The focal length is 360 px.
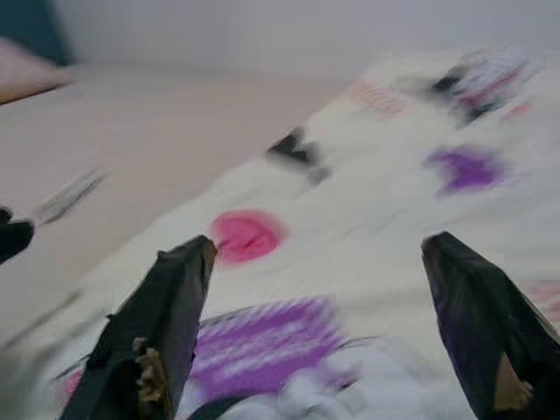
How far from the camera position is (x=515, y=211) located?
14.63 inches

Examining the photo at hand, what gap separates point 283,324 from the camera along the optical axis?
25.8 cm

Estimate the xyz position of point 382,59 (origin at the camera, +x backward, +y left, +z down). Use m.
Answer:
(-0.850, -0.245, -0.353)

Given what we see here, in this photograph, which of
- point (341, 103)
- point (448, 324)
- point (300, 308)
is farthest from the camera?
point (341, 103)

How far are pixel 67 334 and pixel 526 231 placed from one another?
1.374 ft

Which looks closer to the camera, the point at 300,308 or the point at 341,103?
the point at 300,308

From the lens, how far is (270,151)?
1.720ft

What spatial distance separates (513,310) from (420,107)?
0.67m

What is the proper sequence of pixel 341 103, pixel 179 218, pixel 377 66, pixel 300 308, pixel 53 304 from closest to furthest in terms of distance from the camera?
pixel 300 308
pixel 53 304
pixel 179 218
pixel 341 103
pixel 377 66

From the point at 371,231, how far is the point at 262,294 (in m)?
0.13

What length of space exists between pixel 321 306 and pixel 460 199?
0.23 metres

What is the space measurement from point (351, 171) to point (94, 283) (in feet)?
1.06

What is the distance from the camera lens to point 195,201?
416 mm

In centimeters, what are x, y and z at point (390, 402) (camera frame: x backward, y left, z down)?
(-20.2, -6.3, 11.2)

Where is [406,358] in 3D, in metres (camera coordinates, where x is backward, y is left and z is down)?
(-0.223, -0.079, 0.096)

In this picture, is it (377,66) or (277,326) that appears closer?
(277,326)

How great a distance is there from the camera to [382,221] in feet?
1.21

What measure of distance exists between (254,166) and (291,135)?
0.449 ft

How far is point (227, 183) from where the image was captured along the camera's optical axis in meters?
0.44

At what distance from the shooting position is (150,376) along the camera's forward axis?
0.212ft

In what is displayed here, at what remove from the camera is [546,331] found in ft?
0.21

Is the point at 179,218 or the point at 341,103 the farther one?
the point at 341,103

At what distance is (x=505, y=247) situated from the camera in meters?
0.33
